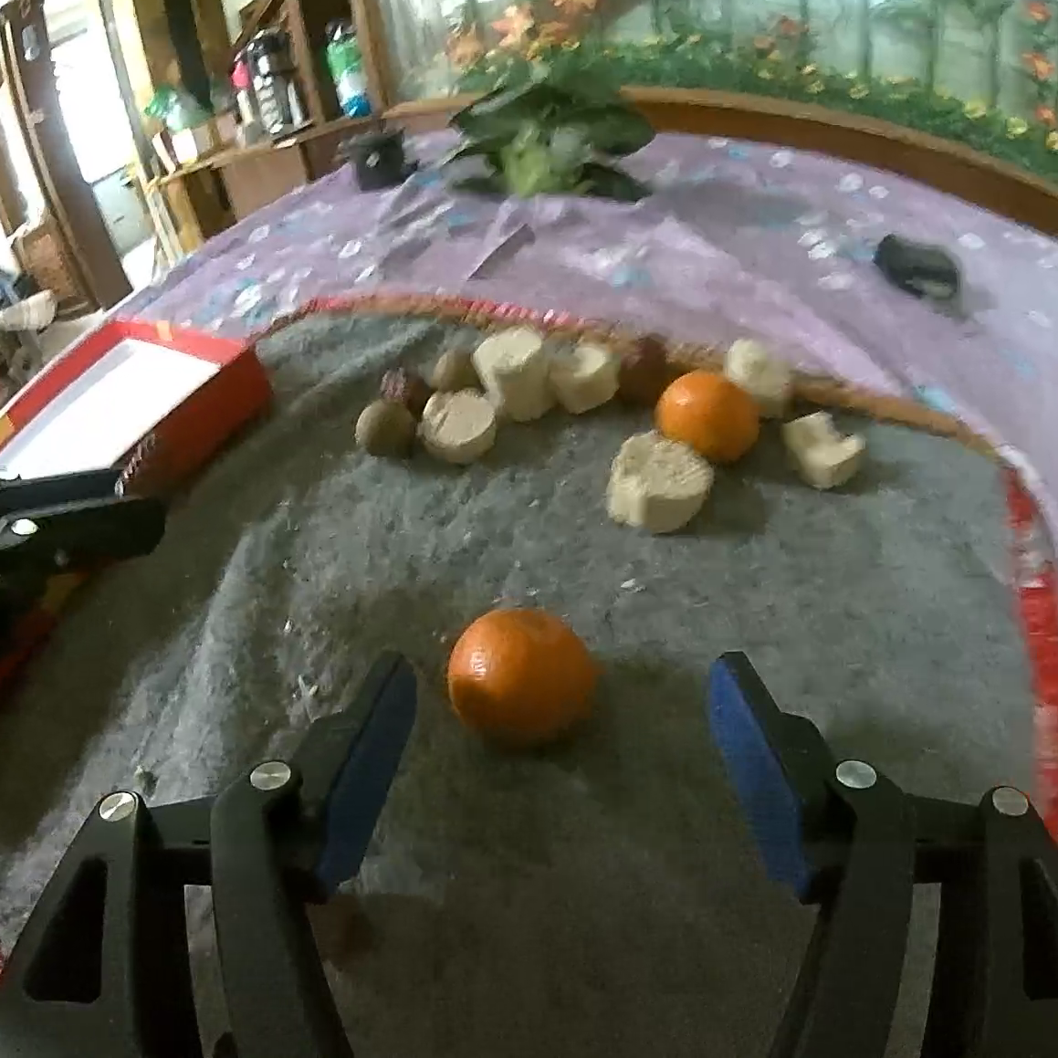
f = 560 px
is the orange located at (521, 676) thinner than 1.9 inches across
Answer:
yep
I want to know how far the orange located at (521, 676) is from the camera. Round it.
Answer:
Looking through the camera, the orange located at (521, 676) is about 5 inches away.
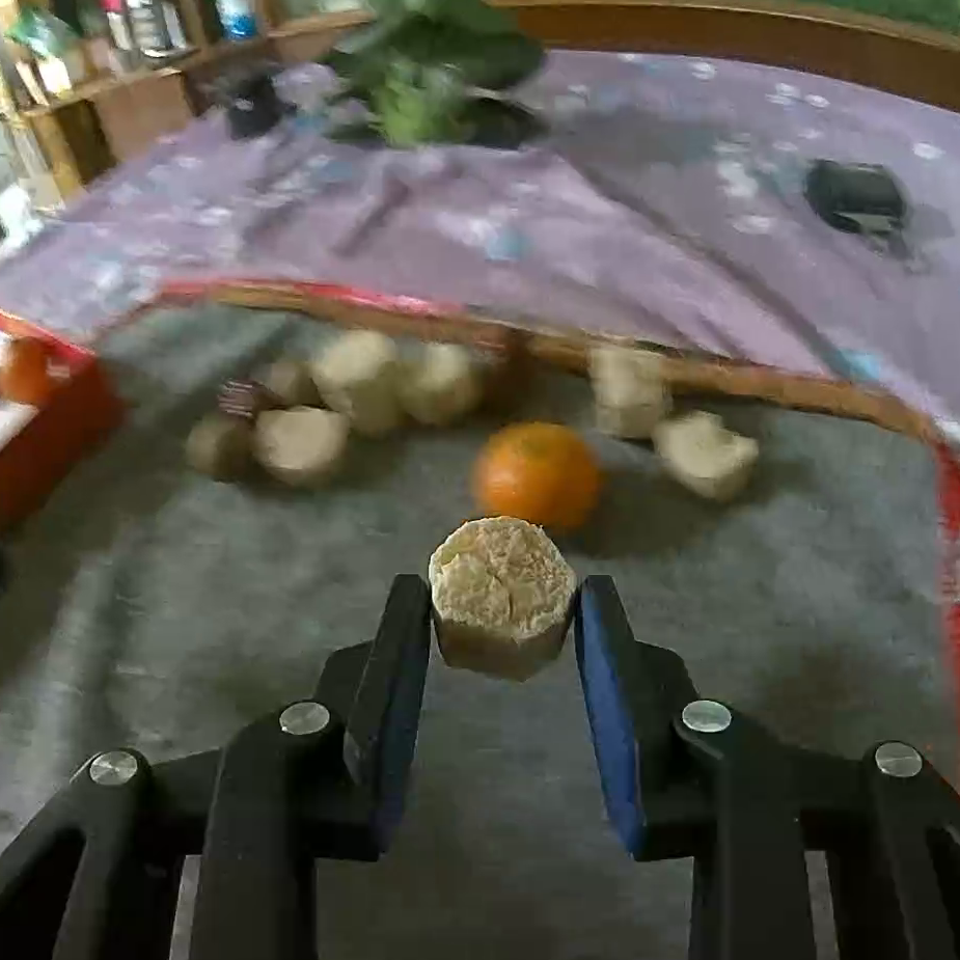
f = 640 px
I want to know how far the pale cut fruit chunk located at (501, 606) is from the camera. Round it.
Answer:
Looking through the camera, the pale cut fruit chunk located at (501, 606) is about 4 inches away.
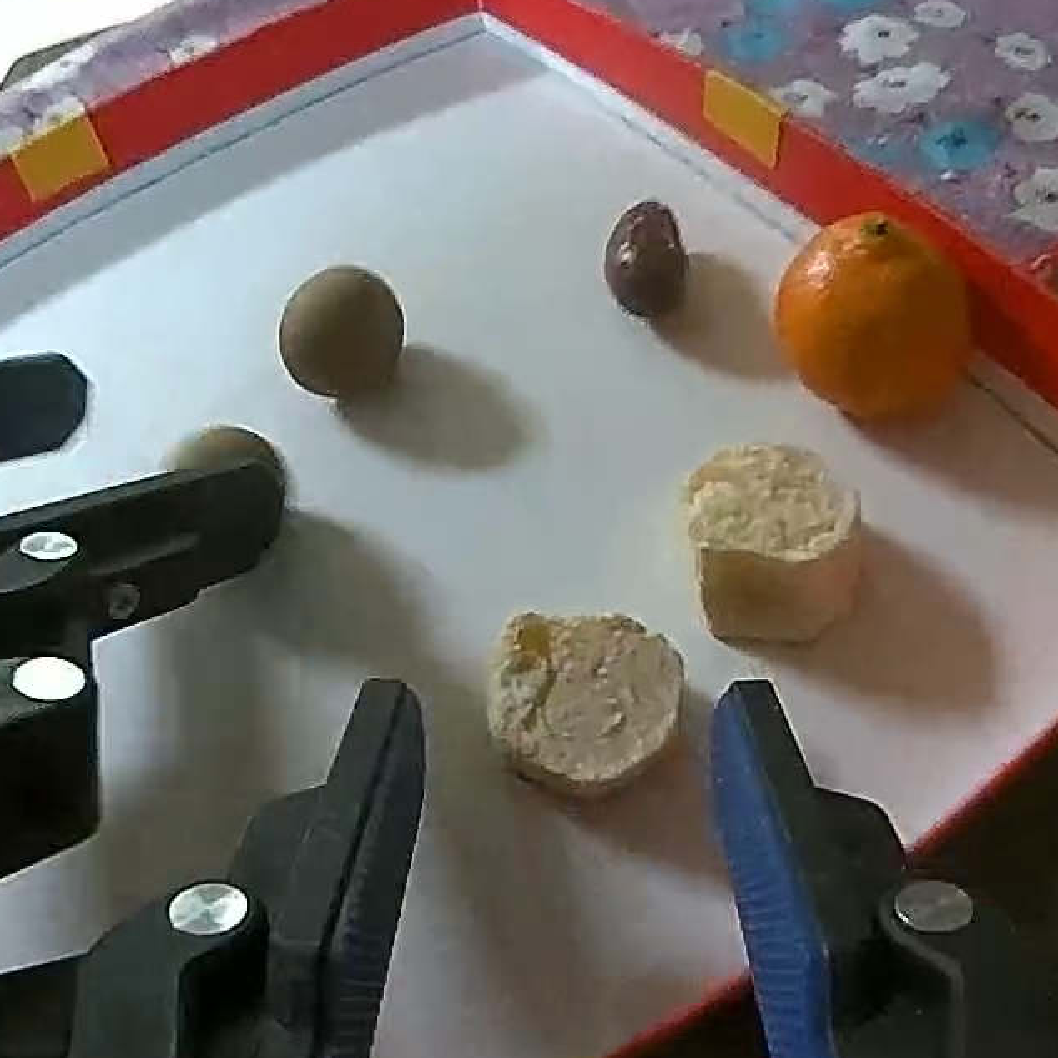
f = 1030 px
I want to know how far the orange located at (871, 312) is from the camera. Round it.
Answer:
Looking through the camera, the orange located at (871, 312) is about 6 inches away.
